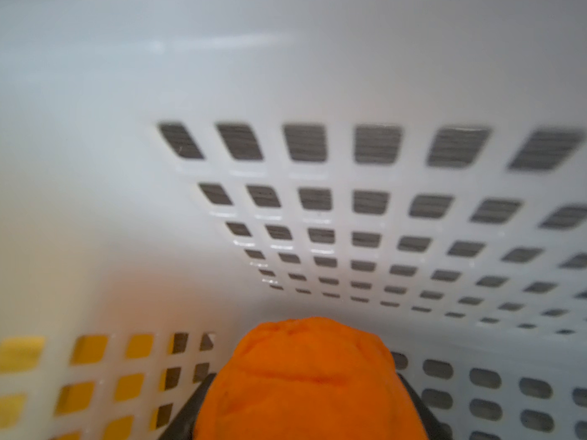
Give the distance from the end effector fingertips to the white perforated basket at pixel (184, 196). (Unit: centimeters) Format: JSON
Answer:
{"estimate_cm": 7.3}
